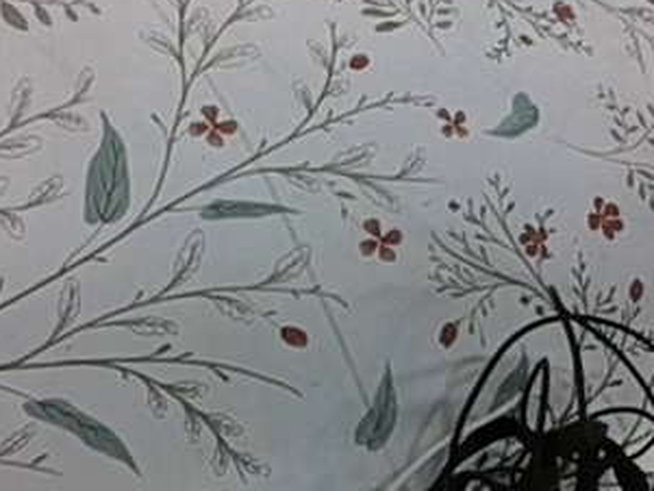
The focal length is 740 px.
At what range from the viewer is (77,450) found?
0.597 feet

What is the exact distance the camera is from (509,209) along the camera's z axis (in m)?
0.249

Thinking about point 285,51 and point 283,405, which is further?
point 285,51

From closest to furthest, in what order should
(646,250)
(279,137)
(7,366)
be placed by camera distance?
(7,366) → (279,137) → (646,250)

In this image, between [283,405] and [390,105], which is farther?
[390,105]

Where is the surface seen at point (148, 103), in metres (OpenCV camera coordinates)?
(-0.054, -0.044, 0.220)

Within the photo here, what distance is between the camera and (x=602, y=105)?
281 millimetres

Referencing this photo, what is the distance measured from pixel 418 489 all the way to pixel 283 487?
0.041 m

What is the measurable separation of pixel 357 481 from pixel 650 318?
5.12 inches

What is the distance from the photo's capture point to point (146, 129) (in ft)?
0.713

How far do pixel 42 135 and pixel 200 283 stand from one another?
65mm

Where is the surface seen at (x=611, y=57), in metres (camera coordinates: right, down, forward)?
(0.119, -0.083, 0.293)

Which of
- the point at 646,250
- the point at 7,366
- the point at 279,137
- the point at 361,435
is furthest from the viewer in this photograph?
the point at 646,250

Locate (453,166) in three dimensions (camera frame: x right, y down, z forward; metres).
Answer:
(0.042, -0.027, 0.247)

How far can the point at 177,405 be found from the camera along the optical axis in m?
0.194

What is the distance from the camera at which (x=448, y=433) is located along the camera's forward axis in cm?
21.5

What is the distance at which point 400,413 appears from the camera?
0.699 feet

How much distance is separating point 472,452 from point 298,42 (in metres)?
0.143

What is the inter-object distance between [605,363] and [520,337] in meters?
0.036

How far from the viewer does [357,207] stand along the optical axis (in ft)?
0.757

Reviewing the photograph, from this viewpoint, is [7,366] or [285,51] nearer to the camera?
[7,366]

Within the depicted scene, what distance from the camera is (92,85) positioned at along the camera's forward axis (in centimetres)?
21.6

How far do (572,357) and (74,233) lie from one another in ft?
0.535
